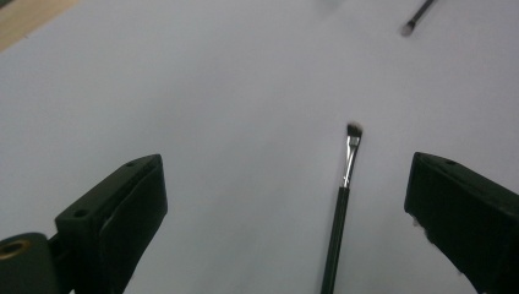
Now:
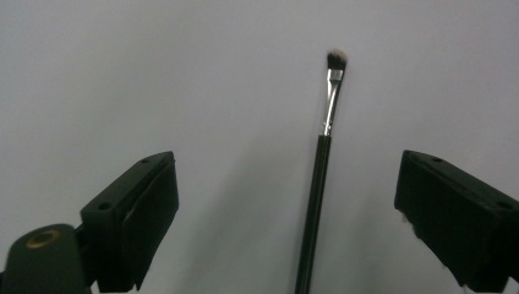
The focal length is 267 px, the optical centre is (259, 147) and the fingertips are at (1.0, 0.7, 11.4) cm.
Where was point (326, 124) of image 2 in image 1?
[345, 178]
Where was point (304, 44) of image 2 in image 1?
[329, 116]
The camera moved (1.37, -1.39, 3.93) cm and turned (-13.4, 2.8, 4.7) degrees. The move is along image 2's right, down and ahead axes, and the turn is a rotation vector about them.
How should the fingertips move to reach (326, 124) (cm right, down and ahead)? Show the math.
Same point in image 1: (345, 178)
Lens distortion: small
Corrected for the turn = (345, 178) rotated by (13.4, -2.8, -4.7) degrees = (331, 109)
Parallax in y = 109 − 124 = -15 px
Pixels from centre = 109 − 147 = -38 px
Depth = (focal length × move down − pixels from centre × move ahead) / parallax = (267 × (-1.39) − (-38) × 3.93) / (-15) = (-371.13 − (-149.34)) / (-15) = -221.79 / (-15) = 14.8 cm
Right of the camera = (x − centre x) × depth / focal length = (326 − 259) × 14.8 / 267 = 3.7 cm
Down from the camera = (y − centre y) × depth / focal length = (124 − 147) × 14.8 / 267 = -1.3 cm
From the fingertips = (right, down, depth) − fingertips = (3.7, -1.3, 14.8) − (1.0, 0.7, 11.4) = (2.7, -2.0, 3.4) cm
Would closing now pinch that exact spot? no
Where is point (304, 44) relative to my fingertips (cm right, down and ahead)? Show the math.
Same point in image 1: (329, 116)
Lens distortion: small
Corrected for the turn = (329, 116) rotated by (13.4, -2.8, -4.7) degrees = (313, 45)
Parallax in x = 313 − 304 = 9 px, too small to triangulate
Estimated depth ≈ 16.1 cm
Right of the camera = (x − centre x) × depth / focal length = (304 − 259) × 16.1 / 267 = 2.7 cm
Down from the camera = (y − centre y) × depth / focal length = (44 − 147) × 16.1 / 267 = -6.2 cm
From the fingertips = (right, down, depth) − fingertips = (2.7, -6.2, 16.1) − (1.0, 0.7, 11.4) = (1.7, -6.9, 4.7) cm
Would closing now pinch that exact spot? no
